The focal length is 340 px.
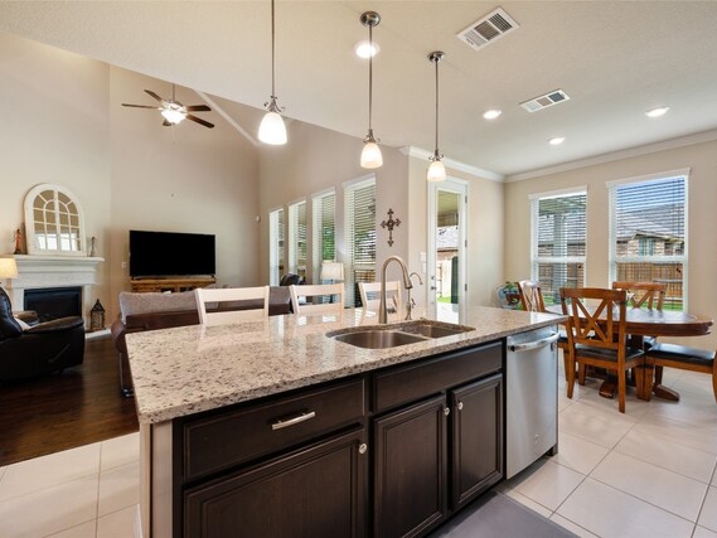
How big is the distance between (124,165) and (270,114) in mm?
6578

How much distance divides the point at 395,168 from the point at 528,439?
11.4ft

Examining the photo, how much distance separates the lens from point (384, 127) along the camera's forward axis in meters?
3.69

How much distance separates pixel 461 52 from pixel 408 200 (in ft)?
6.78

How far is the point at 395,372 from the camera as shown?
1.34 meters

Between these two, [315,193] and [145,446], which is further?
[315,193]

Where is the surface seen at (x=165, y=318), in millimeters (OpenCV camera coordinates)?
(-1779, 452, 3152)

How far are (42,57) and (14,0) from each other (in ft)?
19.0

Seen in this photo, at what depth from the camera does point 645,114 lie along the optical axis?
10.8ft

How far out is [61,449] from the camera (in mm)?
2371

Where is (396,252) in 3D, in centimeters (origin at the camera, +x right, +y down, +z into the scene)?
(50, -22, 448)

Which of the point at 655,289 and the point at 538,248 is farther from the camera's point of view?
the point at 538,248

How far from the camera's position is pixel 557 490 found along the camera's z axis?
6.21ft

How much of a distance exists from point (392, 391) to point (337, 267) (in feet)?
13.3

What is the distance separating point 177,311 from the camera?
327 centimetres

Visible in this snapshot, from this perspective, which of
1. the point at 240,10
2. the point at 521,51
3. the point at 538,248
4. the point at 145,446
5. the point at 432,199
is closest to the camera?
the point at 145,446

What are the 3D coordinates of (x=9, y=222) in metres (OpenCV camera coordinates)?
(-5.53, -0.74, 5.45)

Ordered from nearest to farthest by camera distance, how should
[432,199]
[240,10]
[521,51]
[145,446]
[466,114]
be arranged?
[145,446] → [240,10] → [521,51] → [466,114] → [432,199]

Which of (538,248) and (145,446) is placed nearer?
(145,446)

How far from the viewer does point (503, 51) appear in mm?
2331

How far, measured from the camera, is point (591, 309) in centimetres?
462

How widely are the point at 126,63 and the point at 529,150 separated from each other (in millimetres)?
4372

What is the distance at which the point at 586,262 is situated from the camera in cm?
473
